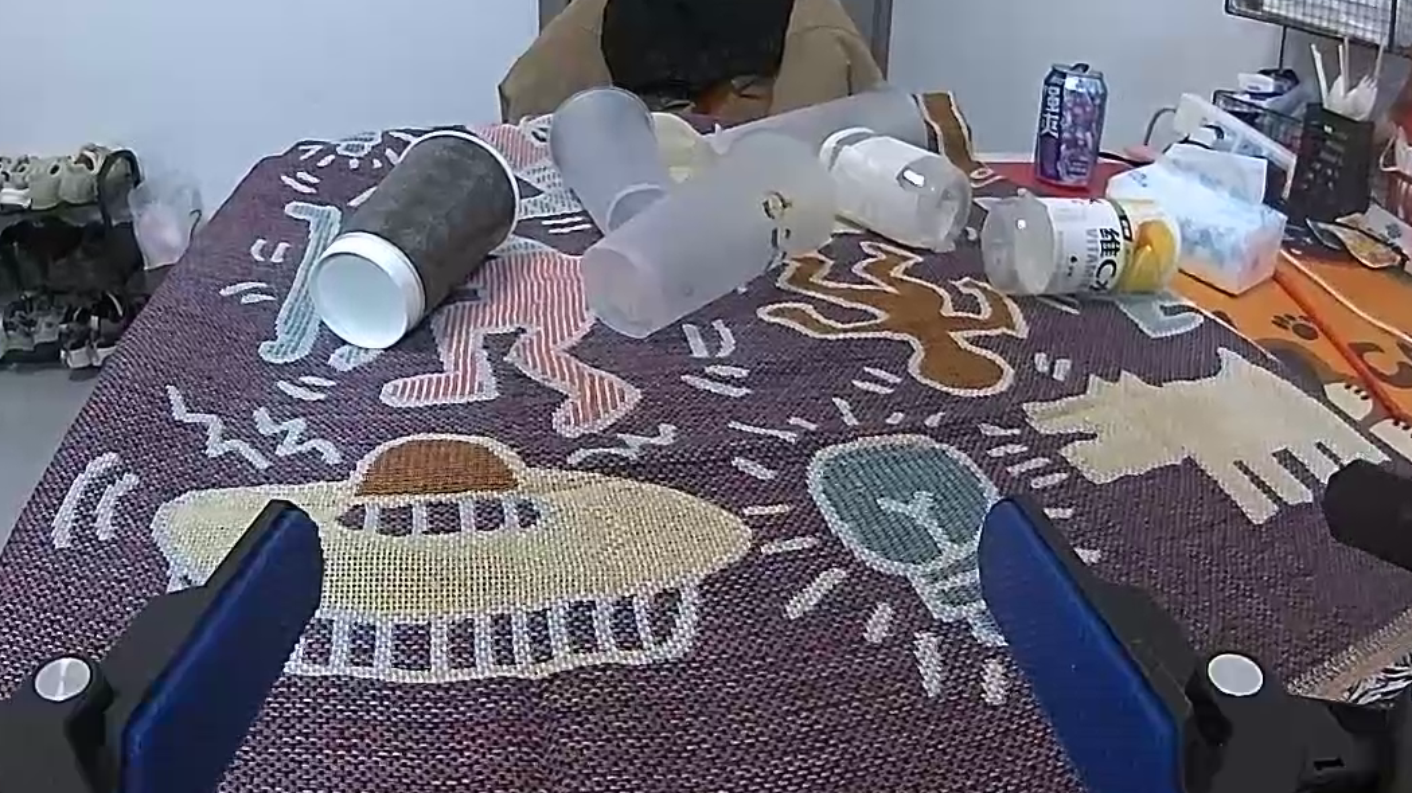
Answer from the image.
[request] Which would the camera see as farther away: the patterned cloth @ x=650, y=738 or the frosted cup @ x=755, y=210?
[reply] frosted cup
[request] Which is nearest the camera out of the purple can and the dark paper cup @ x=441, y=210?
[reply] dark paper cup
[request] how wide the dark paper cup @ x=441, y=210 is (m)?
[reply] 0.070
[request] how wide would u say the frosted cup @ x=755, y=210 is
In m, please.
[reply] 0.068
